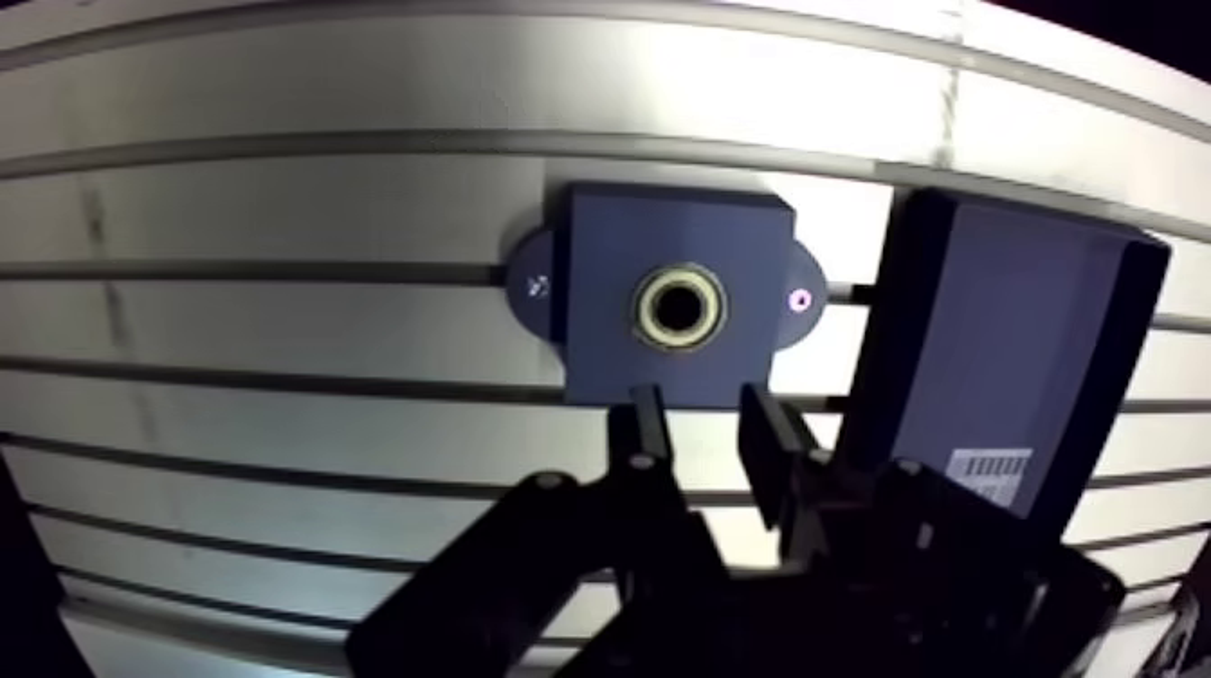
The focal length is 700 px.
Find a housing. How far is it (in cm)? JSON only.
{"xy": [595, 253], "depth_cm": 22.6}
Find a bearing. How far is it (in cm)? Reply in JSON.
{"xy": [680, 311], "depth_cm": 23.4}
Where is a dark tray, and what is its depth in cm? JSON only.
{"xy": [1010, 343], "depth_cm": 26.0}
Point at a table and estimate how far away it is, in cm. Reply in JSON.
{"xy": [271, 217], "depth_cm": 24.3}
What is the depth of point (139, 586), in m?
0.337
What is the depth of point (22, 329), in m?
0.262
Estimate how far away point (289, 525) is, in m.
0.308
